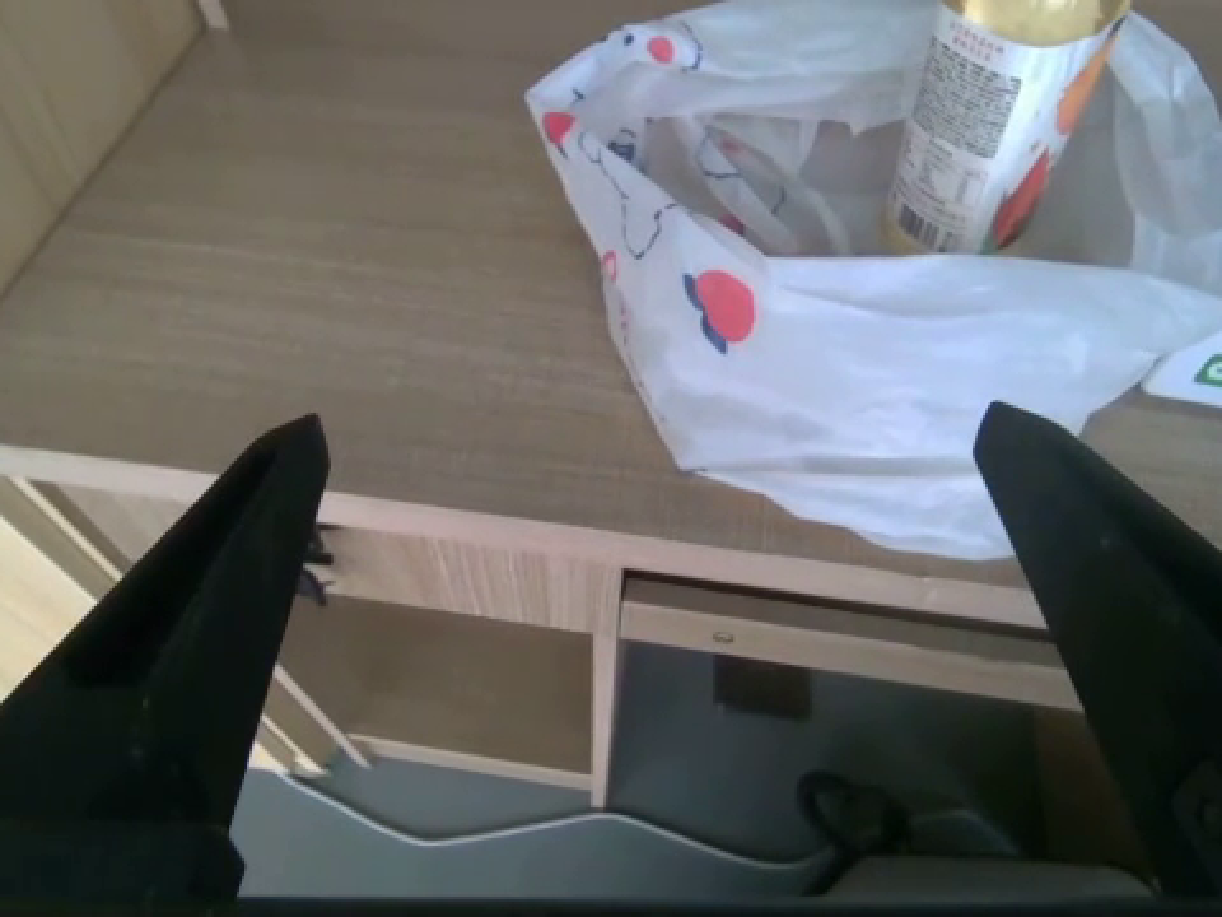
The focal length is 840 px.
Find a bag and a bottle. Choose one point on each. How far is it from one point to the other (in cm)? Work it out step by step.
Bag: pixel (821, 355), depth ≈ 28.2 cm
Bottle: pixel (1019, 52), depth ≈ 32.5 cm
Gap in the image plane ≈ 15.5 cm
Depth gap = 32.5 − 28.2 = 4.3 cm
Total distance = √(gap in the image plane² + depth gap²) = √(15.5² + 4.3²) = 16.1 cm
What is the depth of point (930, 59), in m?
0.36
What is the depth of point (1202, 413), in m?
0.39
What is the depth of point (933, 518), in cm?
31.2
